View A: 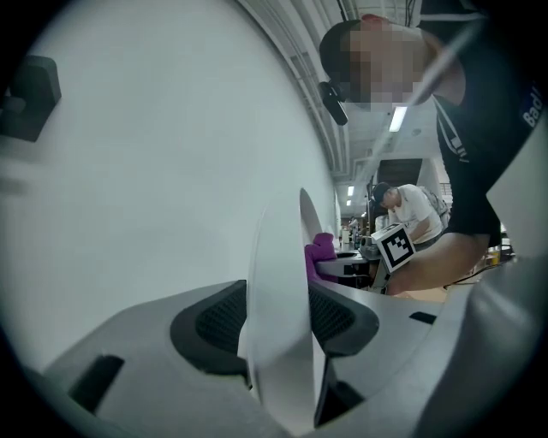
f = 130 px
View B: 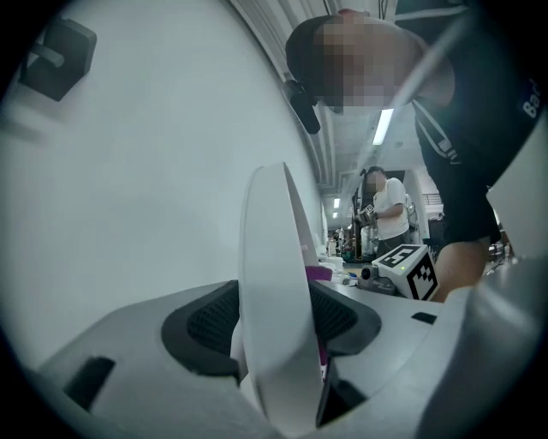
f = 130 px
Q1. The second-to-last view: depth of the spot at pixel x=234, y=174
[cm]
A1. The distance between the lens and the spot at pixel x=234, y=174 is 40.5 cm.

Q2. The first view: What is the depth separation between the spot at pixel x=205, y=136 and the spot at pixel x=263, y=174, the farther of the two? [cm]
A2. The extra depth of the spot at pixel x=263, y=174 over the spot at pixel x=205, y=136 is 25.3 cm.

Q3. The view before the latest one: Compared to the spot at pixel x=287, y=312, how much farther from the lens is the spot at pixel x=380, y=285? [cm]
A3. Along the optical axis, the spot at pixel x=380, y=285 lies beyond the spot at pixel x=287, y=312 by 10.2 cm.

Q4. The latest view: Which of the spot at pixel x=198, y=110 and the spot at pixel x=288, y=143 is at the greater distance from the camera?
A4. Measured from the camera, the farther of the spot at pixel x=198, y=110 and the spot at pixel x=288, y=143 is the spot at pixel x=288, y=143.

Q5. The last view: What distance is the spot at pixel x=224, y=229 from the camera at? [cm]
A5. The range from the camera to the spot at pixel x=224, y=229 is 41.8 cm.

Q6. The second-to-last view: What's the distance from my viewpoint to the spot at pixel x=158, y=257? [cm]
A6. The spot at pixel x=158, y=257 appears at a camera distance of 20.7 cm.

